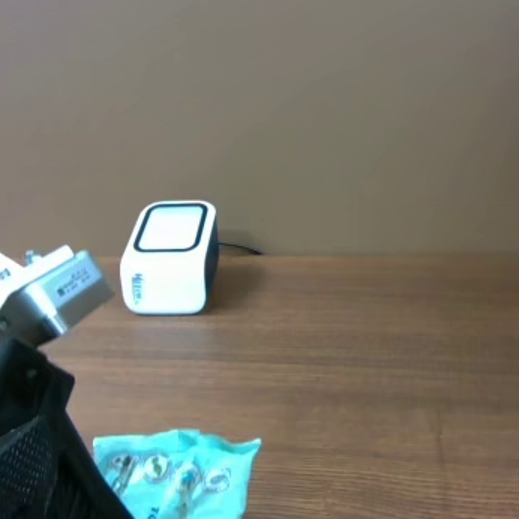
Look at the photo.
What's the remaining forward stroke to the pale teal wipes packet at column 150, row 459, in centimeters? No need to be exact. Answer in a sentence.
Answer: For the fingertips to be even with the pale teal wipes packet at column 150, row 459, the arm must advance 17cm.
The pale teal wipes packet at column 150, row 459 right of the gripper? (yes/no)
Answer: No.
